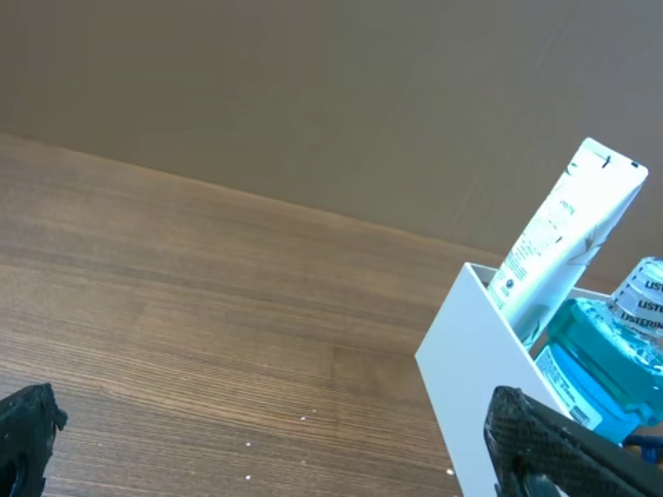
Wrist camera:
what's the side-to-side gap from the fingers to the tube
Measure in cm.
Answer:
19.4 cm to the right
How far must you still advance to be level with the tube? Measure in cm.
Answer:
19.2 cm
